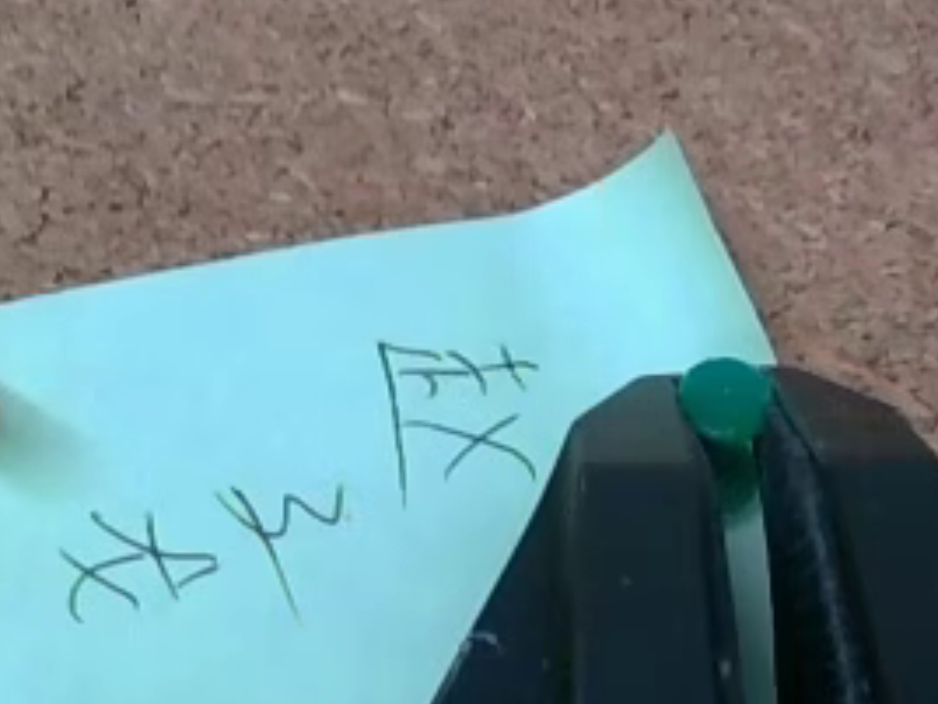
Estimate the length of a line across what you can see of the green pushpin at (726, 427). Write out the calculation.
Physical size ≈ 1.1 cm
Edges: (726, 359), (726, 506)
Size in the image = 506 − 359 = 147 px
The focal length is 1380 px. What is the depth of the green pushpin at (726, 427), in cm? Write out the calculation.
Distance from the camera = focal length × physical size ÷ size in the image = 1380 × 1.1 ÷ 147 = 10.3 cm
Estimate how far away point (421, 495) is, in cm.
10.8
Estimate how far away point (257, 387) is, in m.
0.113
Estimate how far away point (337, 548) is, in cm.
10.6
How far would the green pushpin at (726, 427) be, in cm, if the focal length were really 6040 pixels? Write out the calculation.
Distance from the camera = focal length × physical size ÷ size in the image = 6040 × 1.1 ÷ 147 = 45.2 cm
